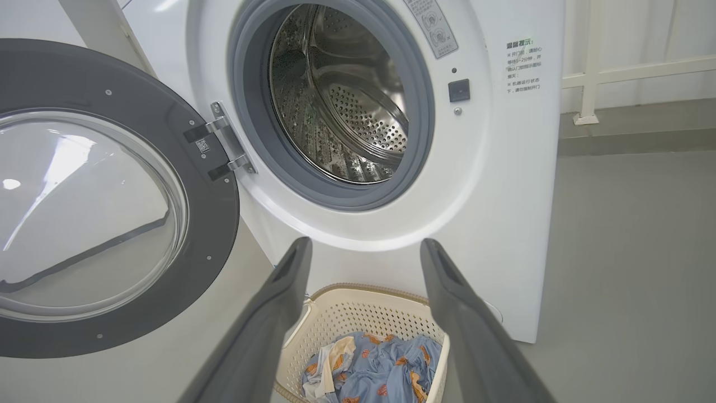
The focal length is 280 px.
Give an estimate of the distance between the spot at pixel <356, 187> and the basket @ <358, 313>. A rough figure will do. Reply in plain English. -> My estimate is 0.28 m.
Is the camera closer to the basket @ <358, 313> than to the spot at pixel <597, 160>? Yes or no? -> Yes.
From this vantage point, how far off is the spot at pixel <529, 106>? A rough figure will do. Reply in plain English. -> 0.27 m or so.
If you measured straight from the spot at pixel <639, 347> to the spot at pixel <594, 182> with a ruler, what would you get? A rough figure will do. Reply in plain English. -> Roughly 0.51 m in a straight line.
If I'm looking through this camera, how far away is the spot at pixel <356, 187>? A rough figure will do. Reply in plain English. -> Somewhere near 0.49 m.
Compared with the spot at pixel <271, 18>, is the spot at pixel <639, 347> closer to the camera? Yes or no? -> No.
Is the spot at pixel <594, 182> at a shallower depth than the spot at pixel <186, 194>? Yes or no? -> No.
